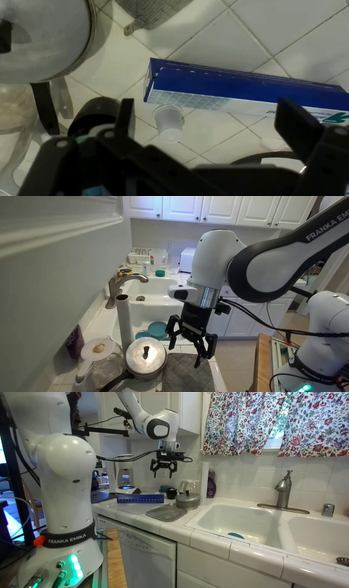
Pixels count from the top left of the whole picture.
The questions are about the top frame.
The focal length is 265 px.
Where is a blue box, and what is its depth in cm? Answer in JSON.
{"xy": [242, 87], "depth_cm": 36.3}
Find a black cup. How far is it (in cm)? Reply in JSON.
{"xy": [94, 115], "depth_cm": 37.0}
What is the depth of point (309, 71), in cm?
40.4
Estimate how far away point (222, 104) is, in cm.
35.7
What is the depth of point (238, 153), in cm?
53.2
